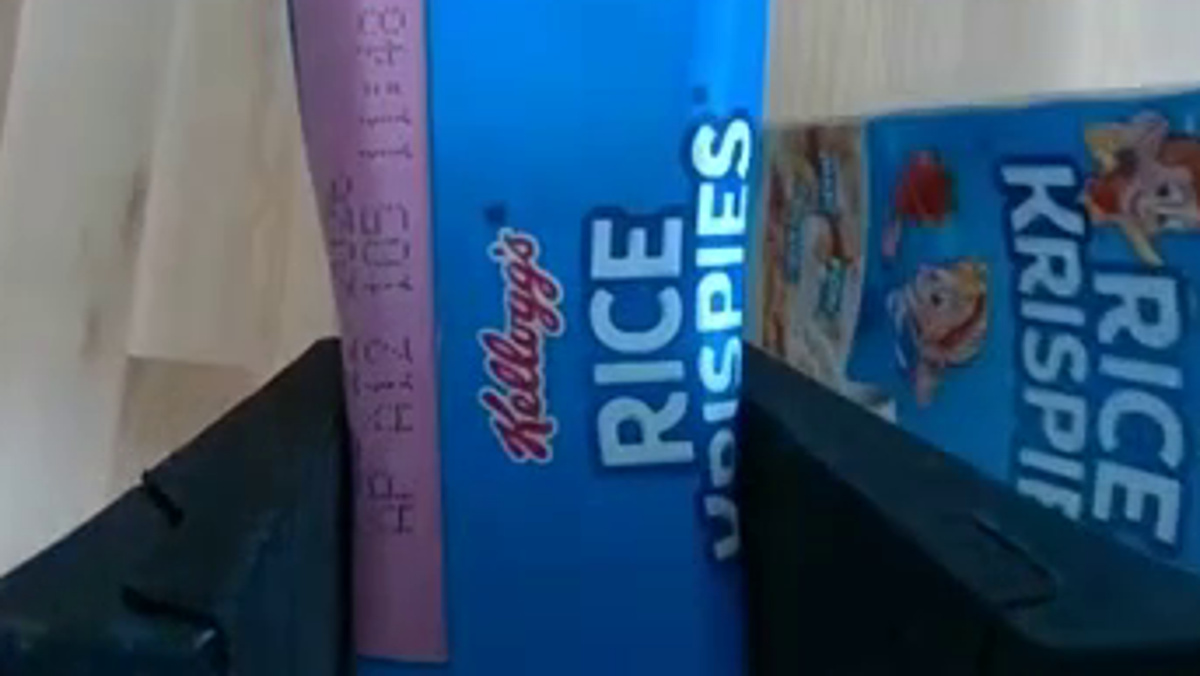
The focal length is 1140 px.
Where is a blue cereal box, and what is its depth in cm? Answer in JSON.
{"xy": [526, 26], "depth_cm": 8.8}
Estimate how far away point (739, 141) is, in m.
0.090
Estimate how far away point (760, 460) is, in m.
0.086
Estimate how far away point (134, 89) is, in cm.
34.2
